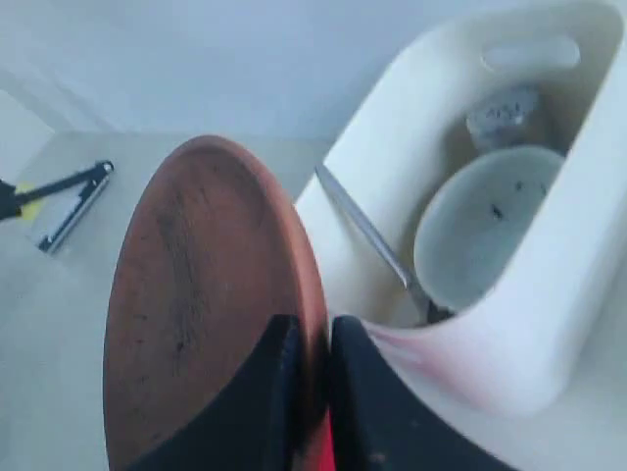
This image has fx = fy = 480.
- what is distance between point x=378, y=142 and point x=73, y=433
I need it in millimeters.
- About 571 millimeters apart.
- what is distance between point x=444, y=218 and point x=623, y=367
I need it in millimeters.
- About 153 millimeters apart.
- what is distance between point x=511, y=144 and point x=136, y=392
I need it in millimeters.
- About 306 millimeters apart.
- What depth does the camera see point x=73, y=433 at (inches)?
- I'd estimate 25.7 inches.
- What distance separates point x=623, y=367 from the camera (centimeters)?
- Depth: 30.4 centimeters.
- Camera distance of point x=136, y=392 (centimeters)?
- It's roughly 18.3 centimeters from the lens.
